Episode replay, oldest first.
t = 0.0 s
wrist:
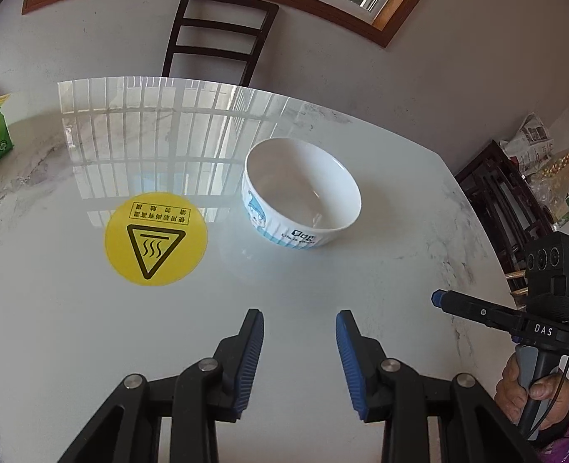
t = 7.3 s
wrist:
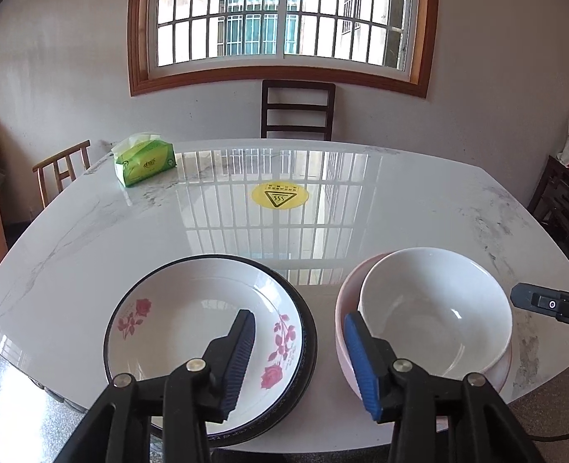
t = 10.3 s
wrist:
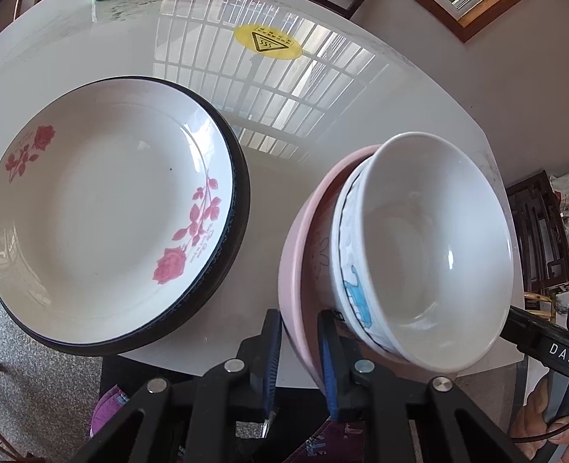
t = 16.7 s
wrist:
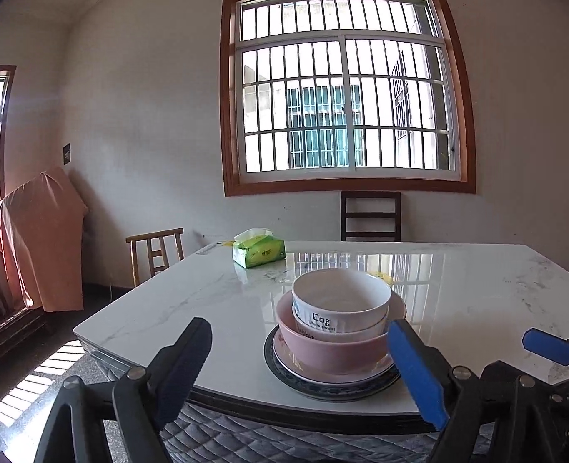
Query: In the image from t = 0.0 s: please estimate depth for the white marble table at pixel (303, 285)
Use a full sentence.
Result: The white marble table at pixel (303, 285) sits about 0.236 m away.
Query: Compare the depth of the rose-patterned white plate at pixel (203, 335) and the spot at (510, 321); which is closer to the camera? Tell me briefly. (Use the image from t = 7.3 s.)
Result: The spot at (510, 321) is nearer.
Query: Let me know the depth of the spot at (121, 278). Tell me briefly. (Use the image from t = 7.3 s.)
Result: It's roughly 0.282 m from the lens.
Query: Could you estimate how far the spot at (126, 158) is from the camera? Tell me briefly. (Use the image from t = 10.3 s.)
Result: Around 0.149 m.
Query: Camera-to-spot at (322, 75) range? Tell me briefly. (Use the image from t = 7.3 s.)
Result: Approximately 1.049 m.
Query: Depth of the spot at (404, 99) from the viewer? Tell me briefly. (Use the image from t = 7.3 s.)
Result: The camera is 1.107 m from the spot at (404, 99).
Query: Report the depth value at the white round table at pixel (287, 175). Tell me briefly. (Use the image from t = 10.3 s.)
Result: 0.213 m.
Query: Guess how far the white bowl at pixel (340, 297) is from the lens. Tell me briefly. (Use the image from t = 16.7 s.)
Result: Its depth is about 0.298 m.
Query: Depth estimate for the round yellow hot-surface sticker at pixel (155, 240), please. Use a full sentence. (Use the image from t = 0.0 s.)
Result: The round yellow hot-surface sticker at pixel (155, 240) sits about 0.206 m away.
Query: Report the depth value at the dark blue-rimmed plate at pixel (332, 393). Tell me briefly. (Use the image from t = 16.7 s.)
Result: Approximately 0.229 m.
